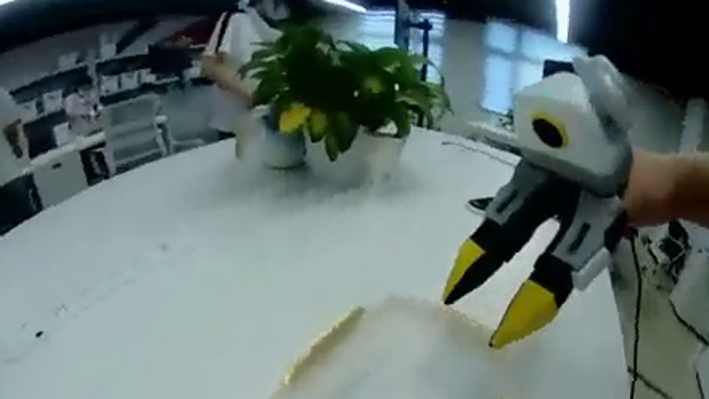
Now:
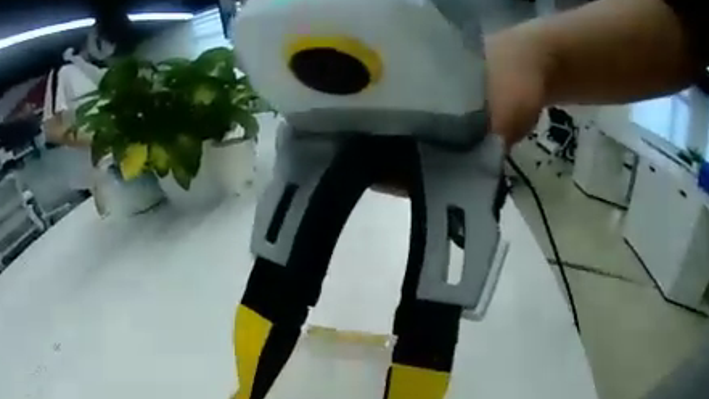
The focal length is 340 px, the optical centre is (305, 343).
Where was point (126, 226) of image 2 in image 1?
[258, 175]
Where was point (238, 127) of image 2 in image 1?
[392, 125]
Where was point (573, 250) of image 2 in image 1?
[650, 365]
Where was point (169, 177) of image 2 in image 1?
[320, 144]
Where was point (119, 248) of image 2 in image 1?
[248, 191]
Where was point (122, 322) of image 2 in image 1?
[236, 251]
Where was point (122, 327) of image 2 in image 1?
[234, 255]
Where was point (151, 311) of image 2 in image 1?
[267, 252]
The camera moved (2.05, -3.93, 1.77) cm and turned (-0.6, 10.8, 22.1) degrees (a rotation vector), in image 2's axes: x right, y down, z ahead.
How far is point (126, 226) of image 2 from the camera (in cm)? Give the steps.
Match in image 1: (258, 175)
Lens distortion: too large to triangulate
Estimated depth ≈ 59.7 cm
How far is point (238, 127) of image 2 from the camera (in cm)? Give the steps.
Match in image 1: (392, 125)
Lens distortion: too large to triangulate
Estimated depth ≈ 50.8 cm
